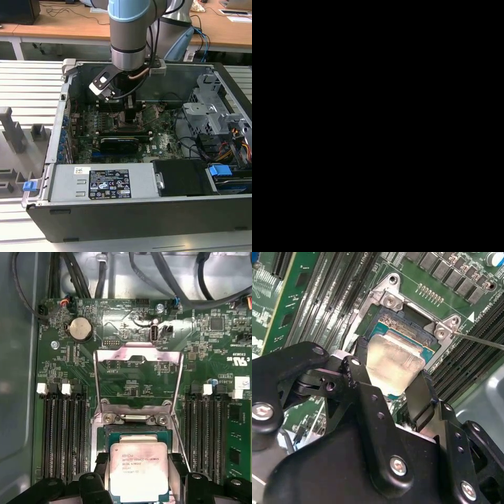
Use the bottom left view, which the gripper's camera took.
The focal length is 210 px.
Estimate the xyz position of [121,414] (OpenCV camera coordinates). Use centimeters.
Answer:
(-0.4, 3.2, 17.8)

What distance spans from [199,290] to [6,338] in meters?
0.17

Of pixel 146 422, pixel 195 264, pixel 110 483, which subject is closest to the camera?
pixel 110 483

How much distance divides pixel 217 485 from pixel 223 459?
0.08 m

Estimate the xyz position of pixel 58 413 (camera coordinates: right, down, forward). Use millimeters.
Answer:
(-59, 31, 182)

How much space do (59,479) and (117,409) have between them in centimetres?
8.2

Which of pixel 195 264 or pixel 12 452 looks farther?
pixel 195 264

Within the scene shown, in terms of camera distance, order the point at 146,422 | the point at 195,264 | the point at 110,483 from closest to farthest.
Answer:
the point at 110,483 → the point at 146,422 → the point at 195,264

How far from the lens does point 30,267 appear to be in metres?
0.18

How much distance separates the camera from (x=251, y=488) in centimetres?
9.9

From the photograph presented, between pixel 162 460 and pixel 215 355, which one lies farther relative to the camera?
pixel 215 355

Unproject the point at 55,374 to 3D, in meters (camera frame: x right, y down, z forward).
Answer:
(-0.064, -0.003, 0.188)

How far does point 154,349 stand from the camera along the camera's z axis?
139 millimetres

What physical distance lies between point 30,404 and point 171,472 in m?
0.13

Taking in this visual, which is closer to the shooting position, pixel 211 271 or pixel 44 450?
pixel 44 450

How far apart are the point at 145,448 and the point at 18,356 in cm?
12.2

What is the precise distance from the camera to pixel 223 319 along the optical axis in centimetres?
18.7

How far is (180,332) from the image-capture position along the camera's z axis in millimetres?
188

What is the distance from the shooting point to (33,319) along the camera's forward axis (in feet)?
0.60

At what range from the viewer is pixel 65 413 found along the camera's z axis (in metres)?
0.18

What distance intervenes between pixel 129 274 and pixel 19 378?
0.466 ft

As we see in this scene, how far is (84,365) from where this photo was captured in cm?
18.7

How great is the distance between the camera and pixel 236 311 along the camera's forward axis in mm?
188
